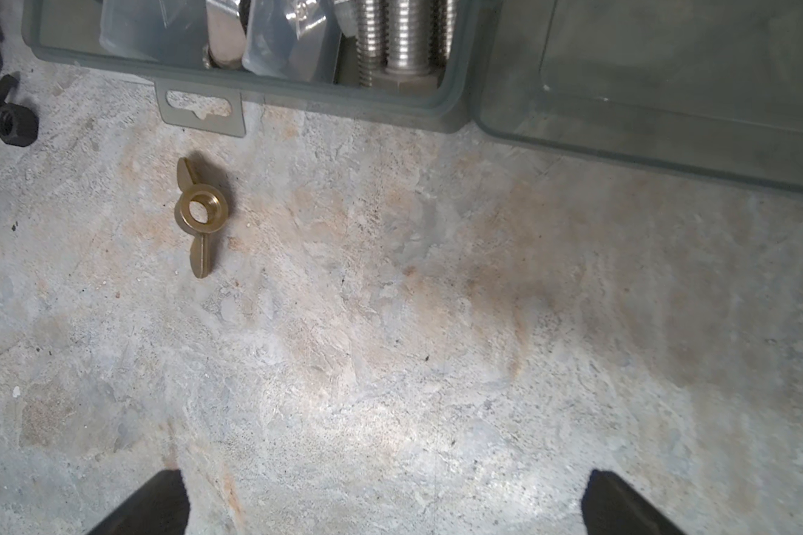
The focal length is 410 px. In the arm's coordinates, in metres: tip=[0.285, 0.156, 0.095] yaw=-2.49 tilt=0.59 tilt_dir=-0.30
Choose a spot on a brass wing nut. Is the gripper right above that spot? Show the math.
Brass wing nut: pixel (198, 191)
Spot straight below the gripper: (451, 385)
Gap right in the picture: about -0.119 m
Gap up in the picture: about 0.080 m
Picture right, in the arm's axes = (cos(yaw), sin(yaw)) = (cos(-2.49), sin(-2.49)) = (-0.795, -0.606)
Picture up, in the arm's axes = (-sin(yaw), cos(yaw)) = (0.606, -0.795)
Move = gap right * picture right + gap up * picture up = -0.119 * (-0.795, -0.606) + 0.080 * (0.606, -0.795) = (0.143, 0.009) m
Goal = tip + move = (0.285, 0.156) + (0.143, 0.009) = (0.428, 0.165) m
Length of the move = sqrt(0.143^2 + 0.009^2) = 0.143 m
Lined up (within 0.02 m)? 0.143 >= 0.02, so no
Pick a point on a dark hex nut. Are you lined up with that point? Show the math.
Dark hex nut: pixel (16, 123)
Spot straight below the gripper: (451, 385)
Gap right in the picture: about -0.265 m
Gap up in the picture: about 0.129 m
Picture right, in the arm's axes = (cos(yaw), sin(yaw)) = (cos(-2.49), sin(-2.49)) = (-0.795, -0.606)
Picture up, in the arm's axes = (-sin(yaw), cos(yaw)) = (0.606, -0.795)
Move = gap right * picture right + gap up * picture up = -0.265 * (-0.795, -0.606) + 0.129 * (0.606, -0.795) = (0.289, 0.058) m
Goal = tip + move = (0.285, 0.156) + (0.289, 0.058) = (0.574, 0.214) m
Length of the move = sqrt(0.289^2 + 0.058^2) = 0.295 m
Lined up (within 0.02 m)? 0.295 >= 0.02, so no
